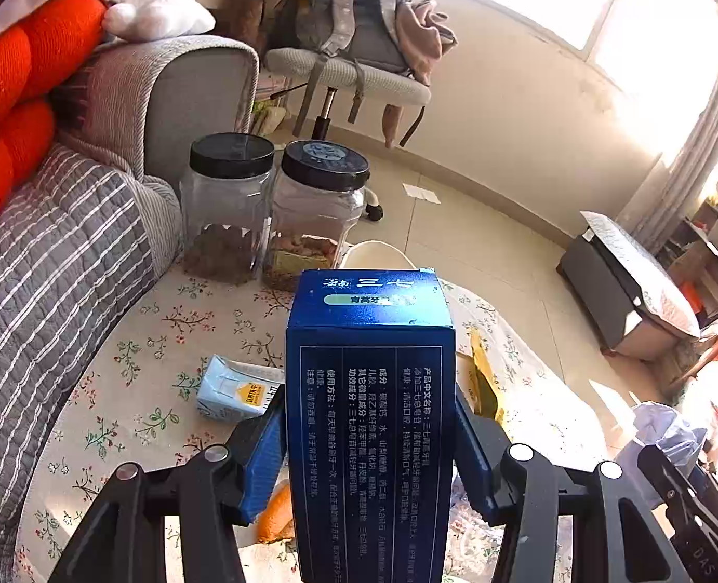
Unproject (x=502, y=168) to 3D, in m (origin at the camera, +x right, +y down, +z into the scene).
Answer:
(0.766, -0.678, 1.521)

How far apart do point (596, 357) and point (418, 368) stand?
1240 millimetres

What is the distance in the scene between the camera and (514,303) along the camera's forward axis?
1.01m

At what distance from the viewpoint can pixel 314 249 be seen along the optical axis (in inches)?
14.10

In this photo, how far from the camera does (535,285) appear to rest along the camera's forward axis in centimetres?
115.5

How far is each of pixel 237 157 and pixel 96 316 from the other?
208 mm

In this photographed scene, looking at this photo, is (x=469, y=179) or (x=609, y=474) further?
(x=469, y=179)

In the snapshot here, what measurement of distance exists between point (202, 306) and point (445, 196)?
55.26 inches

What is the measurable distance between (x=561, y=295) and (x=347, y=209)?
1.24m

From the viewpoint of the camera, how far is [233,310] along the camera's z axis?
13.10 inches

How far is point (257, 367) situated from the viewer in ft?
0.86

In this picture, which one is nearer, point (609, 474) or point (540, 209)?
point (609, 474)

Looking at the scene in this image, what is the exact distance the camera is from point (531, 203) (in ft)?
5.22

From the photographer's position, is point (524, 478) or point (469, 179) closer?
point (524, 478)

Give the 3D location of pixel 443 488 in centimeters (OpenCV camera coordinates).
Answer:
(2.6, 6.1, 8.4)

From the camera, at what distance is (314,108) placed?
5.076ft

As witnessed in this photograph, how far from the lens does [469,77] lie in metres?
1.26

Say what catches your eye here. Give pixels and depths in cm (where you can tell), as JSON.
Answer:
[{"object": "striped sofa cover", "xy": [38, 289]}, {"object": "blue box", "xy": [370, 436], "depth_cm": 8.8}, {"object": "tabletop", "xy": [131, 385], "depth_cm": 23.2}]
